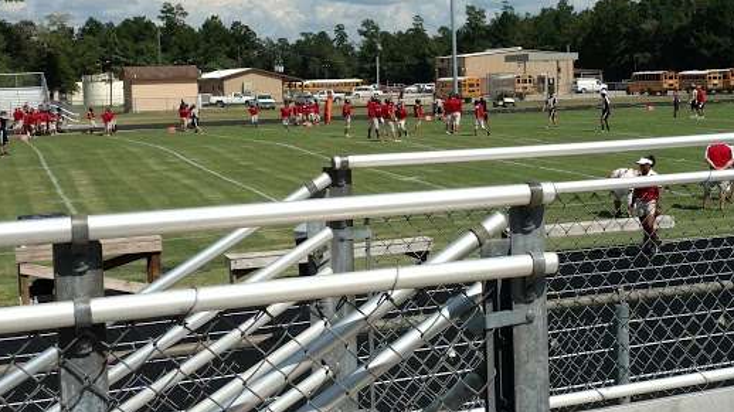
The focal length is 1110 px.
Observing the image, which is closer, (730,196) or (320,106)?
(730,196)

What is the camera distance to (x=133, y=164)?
31.1 metres

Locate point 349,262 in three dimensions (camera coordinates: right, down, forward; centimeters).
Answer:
(-7, 22, 442)

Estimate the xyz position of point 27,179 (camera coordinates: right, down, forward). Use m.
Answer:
(-8.22, -0.69, 28.30)

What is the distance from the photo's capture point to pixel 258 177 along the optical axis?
2668 centimetres

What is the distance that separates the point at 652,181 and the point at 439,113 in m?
45.5

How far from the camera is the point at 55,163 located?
3240 cm

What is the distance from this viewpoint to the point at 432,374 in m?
3.02

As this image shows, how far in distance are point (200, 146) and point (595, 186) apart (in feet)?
109

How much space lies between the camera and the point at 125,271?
650 inches

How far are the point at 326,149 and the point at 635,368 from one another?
25.8 meters

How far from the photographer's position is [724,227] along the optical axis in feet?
50.9

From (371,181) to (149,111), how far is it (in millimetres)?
59288

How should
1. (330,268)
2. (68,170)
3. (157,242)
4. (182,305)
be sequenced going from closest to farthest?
(182,305) < (330,268) < (157,242) < (68,170)

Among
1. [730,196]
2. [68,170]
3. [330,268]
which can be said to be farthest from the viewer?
[68,170]

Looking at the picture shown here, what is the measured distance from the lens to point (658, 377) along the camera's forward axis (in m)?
5.42

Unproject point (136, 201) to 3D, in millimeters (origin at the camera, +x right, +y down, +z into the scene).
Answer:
(-4575, -102, 23025)

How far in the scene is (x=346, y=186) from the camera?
469 cm

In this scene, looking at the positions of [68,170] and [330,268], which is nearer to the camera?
[330,268]

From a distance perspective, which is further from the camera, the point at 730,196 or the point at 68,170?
the point at 68,170

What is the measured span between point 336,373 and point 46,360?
1.33 meters

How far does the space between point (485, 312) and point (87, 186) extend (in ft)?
80.5

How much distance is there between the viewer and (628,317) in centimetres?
630
